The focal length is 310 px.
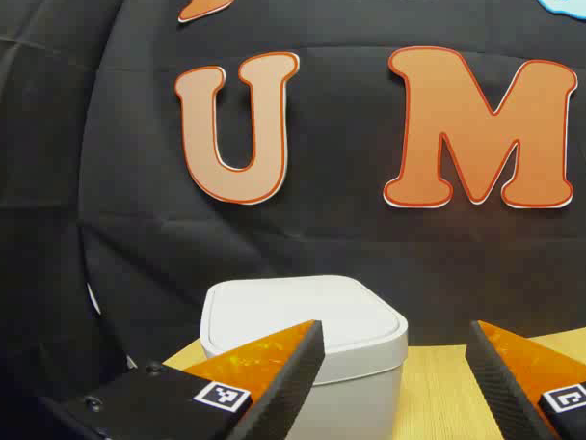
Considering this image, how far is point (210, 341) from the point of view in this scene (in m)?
0.290

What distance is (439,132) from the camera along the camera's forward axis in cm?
46.2

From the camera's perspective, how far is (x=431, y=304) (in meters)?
0.534

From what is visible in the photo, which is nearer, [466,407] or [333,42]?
[466,407]

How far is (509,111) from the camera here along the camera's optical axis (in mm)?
414

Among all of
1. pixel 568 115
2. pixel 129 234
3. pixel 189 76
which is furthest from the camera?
pixel 129 234

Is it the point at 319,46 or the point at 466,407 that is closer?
the point at 466,407

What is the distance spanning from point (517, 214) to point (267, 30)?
2.164ft

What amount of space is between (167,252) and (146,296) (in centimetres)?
18.3

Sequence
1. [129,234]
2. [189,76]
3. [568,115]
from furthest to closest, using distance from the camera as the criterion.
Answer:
[129,234]
[189,76]
[568,115]

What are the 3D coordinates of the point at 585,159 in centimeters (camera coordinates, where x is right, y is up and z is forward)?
(54.8, 11.7, 38.0)

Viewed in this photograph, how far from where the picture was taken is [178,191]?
2.210 ft

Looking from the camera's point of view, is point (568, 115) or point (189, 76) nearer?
point (568, 115)

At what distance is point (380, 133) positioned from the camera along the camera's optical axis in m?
0.501

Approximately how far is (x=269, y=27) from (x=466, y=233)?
62.1cm

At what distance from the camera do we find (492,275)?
48.5cm

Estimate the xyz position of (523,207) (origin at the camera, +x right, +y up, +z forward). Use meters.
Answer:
(0.407, 0.014, 0.439)

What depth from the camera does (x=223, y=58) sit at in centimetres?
57.9

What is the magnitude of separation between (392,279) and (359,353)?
0.305 m

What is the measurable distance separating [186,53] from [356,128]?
46.9 centimetres

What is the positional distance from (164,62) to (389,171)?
2.040ft

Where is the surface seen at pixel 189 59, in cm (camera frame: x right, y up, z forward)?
(-27.5, 39.6, 60.8)

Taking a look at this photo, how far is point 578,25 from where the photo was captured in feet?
1.025
